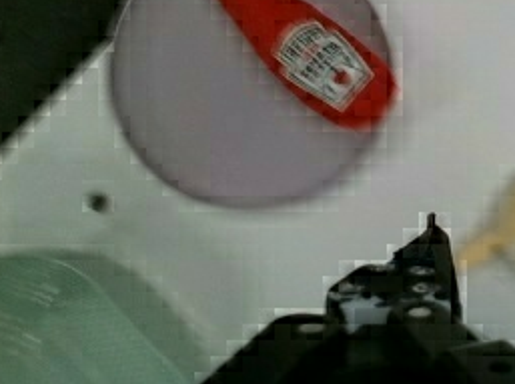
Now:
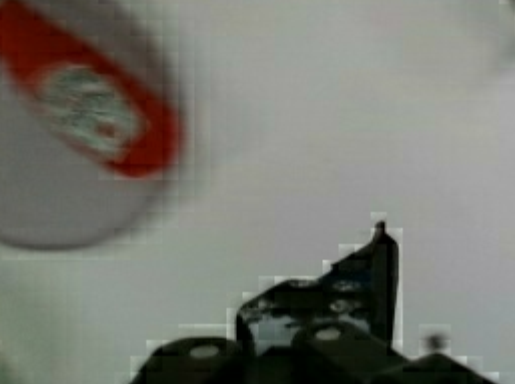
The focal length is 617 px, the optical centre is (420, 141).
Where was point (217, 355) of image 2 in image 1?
on the gripper
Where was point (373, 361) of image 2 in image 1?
on the gripper
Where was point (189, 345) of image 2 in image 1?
on the gripper
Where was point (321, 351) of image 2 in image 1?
on the gripper
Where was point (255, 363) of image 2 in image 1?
on the gripper
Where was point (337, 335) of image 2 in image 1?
on the gripper
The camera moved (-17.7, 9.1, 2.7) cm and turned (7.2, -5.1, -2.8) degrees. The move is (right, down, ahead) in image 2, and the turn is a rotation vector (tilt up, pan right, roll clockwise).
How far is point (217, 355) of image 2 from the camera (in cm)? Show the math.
Same point in image 1: it moves with the camera, so can't triangulate
Depth by eye ≈ 9.4 cm
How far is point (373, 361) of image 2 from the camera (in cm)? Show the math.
Same point in image 1: it moves with the camera, so can't triangulate
Depth by eye ≈ 9.4 cm
